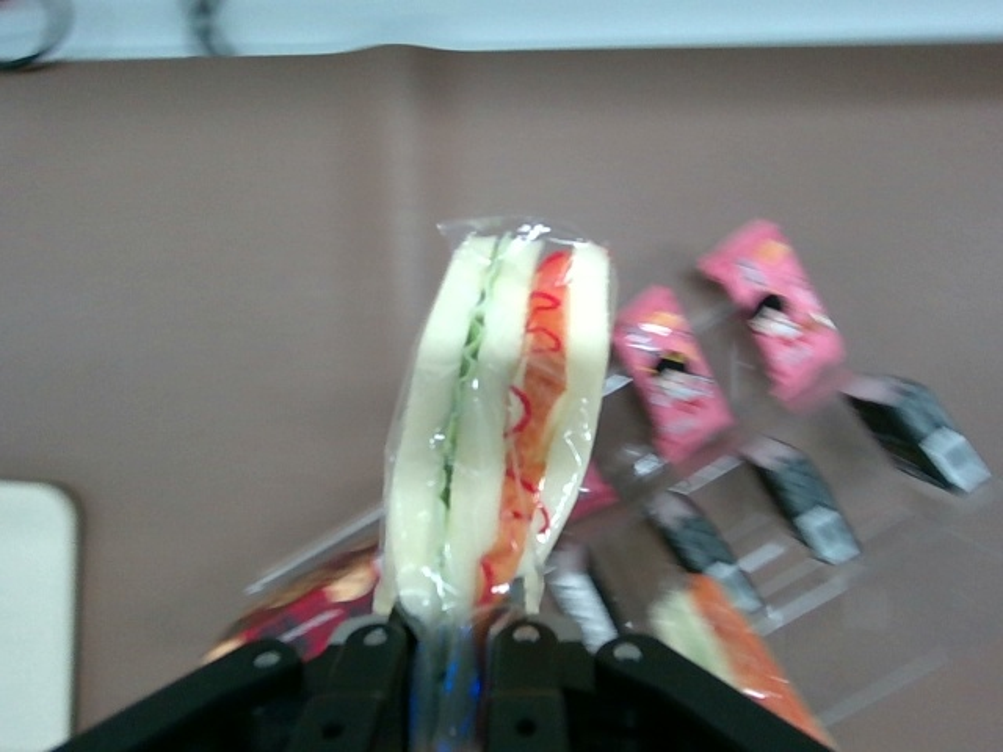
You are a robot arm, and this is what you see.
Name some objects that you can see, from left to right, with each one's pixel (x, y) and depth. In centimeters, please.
- white plastic object: [38, 522], 53.2 cm
- red food package: [304, 613], 41.8 cm
- pink snack package: [596, 495], 46.1 cm
- pink snack package: [654, 340], 44.8 cm
- pink snack package: [759, 270], 44.3 cm
- clear plastic tray: [923, 588], 52.0 cm

